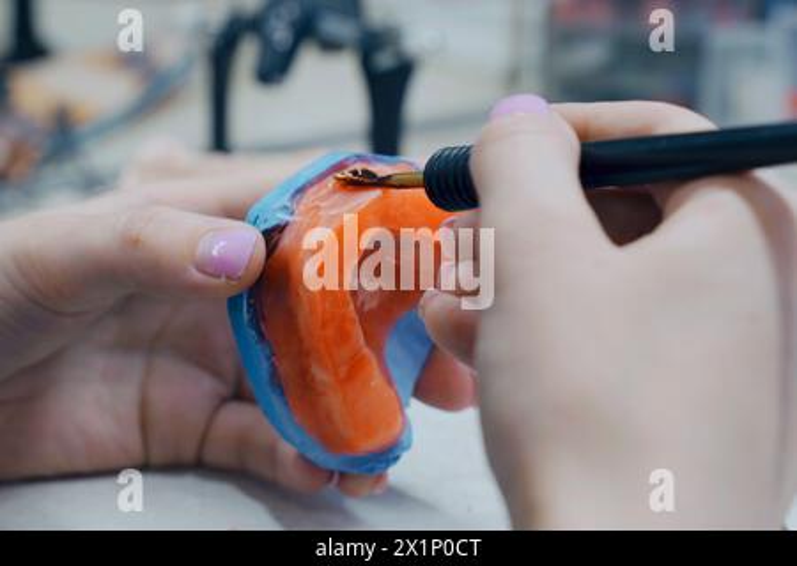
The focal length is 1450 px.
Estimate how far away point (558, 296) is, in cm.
24.6
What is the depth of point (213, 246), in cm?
30.3
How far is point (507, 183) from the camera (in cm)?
25.8
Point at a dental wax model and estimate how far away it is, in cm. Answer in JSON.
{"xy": [335, 324], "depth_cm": 30.7}
